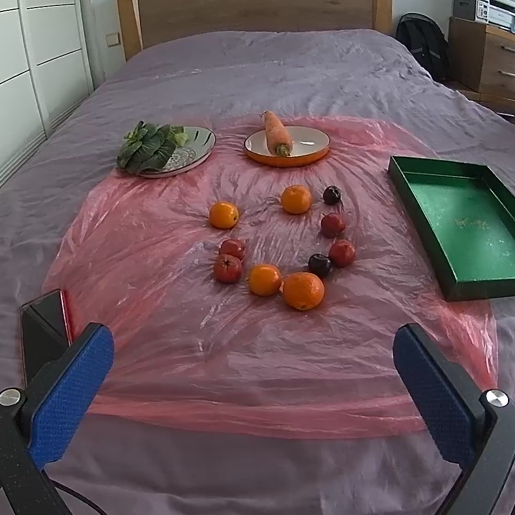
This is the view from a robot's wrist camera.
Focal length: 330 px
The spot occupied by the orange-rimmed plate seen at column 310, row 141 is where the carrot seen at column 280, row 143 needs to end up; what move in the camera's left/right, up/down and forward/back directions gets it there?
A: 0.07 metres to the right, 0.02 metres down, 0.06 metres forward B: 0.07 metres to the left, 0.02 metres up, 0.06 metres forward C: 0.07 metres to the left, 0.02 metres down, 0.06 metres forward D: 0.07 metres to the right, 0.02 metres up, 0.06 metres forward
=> D
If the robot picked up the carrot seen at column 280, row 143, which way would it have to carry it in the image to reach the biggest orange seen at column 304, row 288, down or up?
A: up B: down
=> B
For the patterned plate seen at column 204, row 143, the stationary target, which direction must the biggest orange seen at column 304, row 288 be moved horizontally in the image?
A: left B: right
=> A
